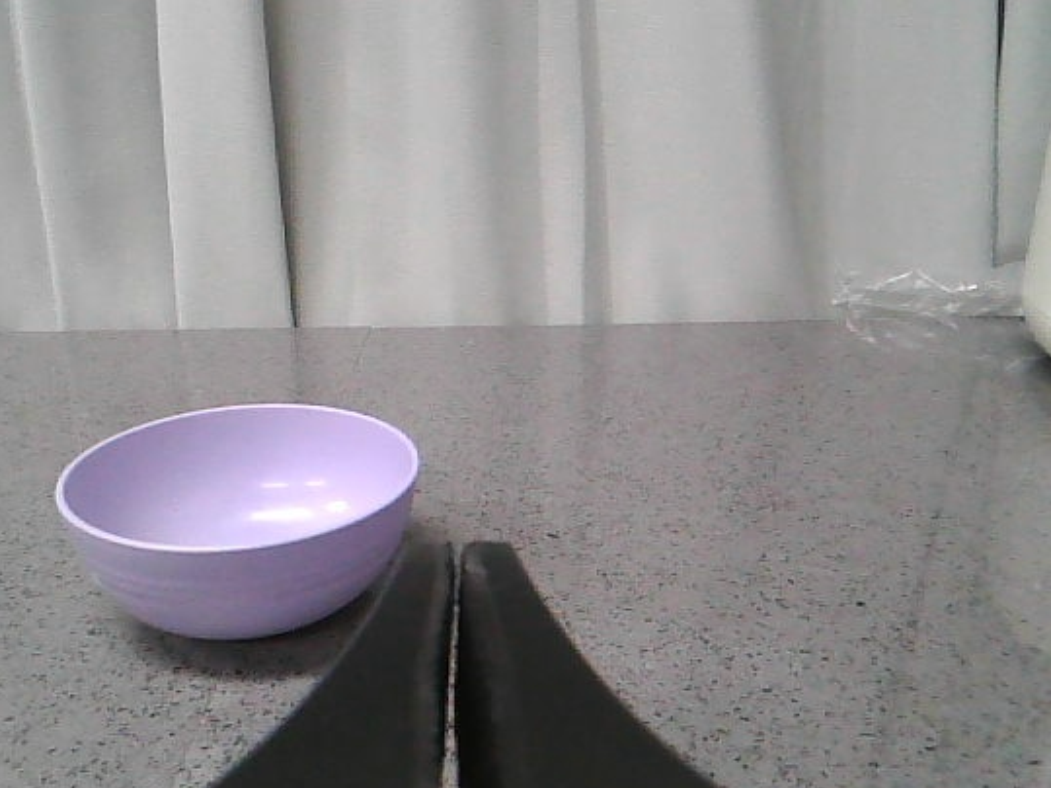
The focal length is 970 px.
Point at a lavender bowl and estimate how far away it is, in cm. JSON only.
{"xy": [229, 521], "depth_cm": 41.3}
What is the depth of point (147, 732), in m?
0.313
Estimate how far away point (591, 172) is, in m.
0.762
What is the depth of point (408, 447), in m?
0.384
